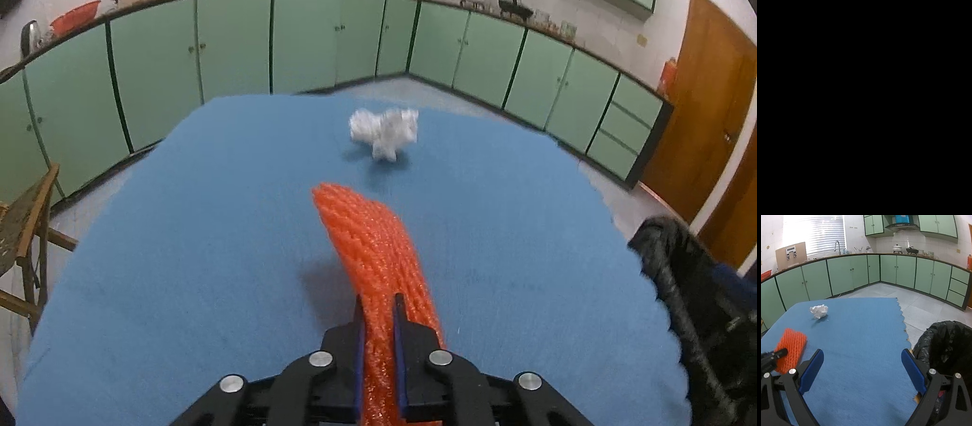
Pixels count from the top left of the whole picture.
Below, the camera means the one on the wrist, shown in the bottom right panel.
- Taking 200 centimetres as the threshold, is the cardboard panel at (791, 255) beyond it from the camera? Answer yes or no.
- no
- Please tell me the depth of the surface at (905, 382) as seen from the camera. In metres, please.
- ~0.154 metres
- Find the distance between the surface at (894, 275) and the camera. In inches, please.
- ~83.0 inches
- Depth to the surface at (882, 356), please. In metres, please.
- ~0.209 metres
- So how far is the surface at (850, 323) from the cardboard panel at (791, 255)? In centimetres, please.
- ~171.3 centimetres
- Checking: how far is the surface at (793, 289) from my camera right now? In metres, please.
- ~1.192 metres
